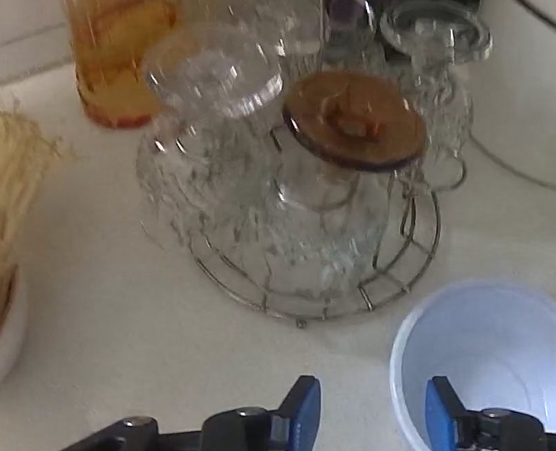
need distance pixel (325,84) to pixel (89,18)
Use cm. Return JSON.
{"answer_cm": 21.3}
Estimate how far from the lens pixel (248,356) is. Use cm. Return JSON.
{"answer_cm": 28.2}
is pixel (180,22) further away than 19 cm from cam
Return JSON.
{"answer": true}
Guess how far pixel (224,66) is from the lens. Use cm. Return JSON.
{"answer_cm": 22.3}
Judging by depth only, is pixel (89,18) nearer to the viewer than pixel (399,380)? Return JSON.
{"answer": false}
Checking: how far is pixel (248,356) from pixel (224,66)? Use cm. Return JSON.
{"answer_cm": 15.4}
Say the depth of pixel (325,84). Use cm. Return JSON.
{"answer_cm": 21.0}
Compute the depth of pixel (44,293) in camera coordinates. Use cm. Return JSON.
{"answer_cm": 30.3}
